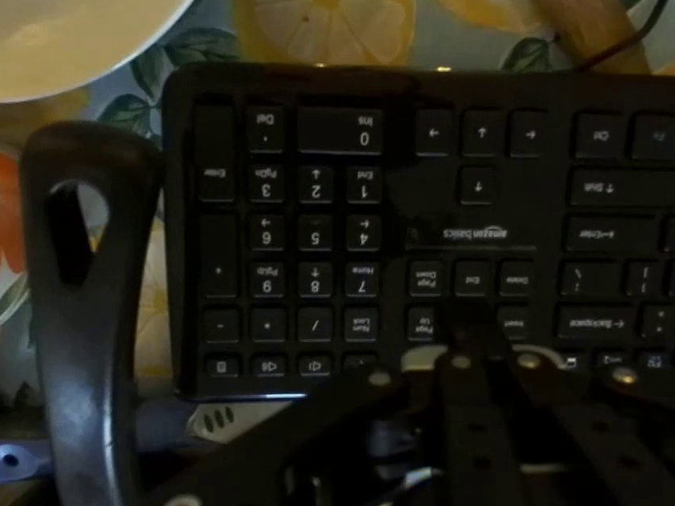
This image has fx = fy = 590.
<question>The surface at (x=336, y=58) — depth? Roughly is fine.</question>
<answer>Somewhere near 25 centimetres.</answer>
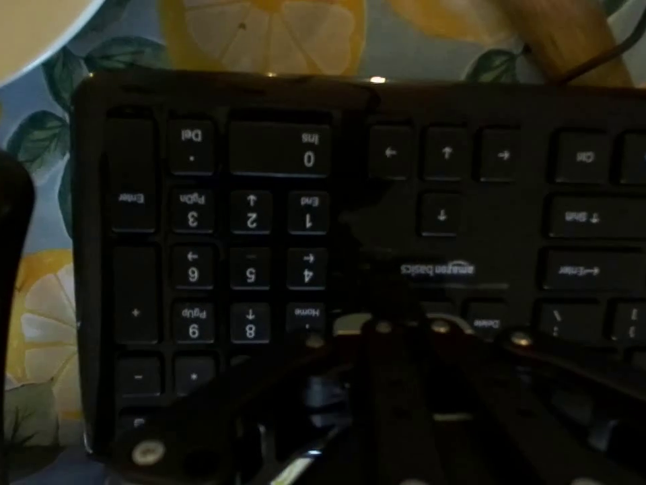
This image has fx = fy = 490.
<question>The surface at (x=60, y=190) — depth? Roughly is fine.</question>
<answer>Somewhere near 20 centimetres.</answer>
